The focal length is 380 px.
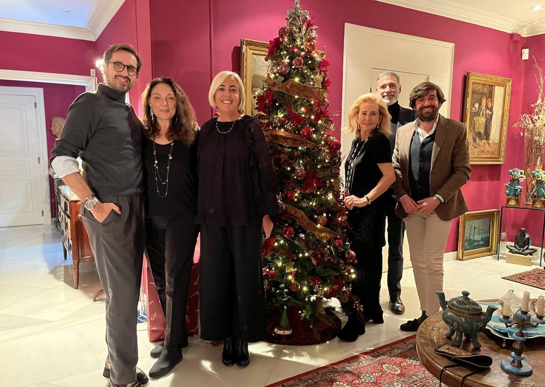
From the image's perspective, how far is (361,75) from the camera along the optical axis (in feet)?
12.3

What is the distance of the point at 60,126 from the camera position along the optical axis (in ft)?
20.4

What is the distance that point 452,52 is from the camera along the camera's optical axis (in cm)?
430

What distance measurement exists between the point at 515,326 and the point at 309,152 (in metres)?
1.43

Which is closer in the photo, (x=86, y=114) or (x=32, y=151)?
(x=86, y=114)

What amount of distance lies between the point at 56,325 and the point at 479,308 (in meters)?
2.83

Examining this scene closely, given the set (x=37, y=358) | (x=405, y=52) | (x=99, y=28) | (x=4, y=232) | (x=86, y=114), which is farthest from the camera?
(x=4, y=232)

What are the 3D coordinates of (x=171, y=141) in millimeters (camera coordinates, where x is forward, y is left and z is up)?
(2164, 572, 293)

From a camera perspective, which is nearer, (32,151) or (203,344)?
(203,344)

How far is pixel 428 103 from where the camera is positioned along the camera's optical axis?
8.16 feet

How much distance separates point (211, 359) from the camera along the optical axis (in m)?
2.39

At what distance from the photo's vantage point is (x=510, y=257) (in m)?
4.56

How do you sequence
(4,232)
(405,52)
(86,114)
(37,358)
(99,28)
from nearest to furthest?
(86,114) → (37,358) → (405,52) → (99,28) → (4,232)

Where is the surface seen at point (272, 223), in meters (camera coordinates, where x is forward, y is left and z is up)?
(2.29, 0.00, -0.18)

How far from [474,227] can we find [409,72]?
2.12 metres

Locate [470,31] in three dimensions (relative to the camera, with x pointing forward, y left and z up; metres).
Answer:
(4.45, -2.30, 1.89)

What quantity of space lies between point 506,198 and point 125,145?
15.4 ft

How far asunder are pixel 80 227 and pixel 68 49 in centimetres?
288

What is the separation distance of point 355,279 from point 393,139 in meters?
1.15

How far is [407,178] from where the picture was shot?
105 inches

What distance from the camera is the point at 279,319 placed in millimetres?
2631

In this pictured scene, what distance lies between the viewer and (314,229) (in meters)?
2.45

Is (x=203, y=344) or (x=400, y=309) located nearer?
(x=203, y=344)
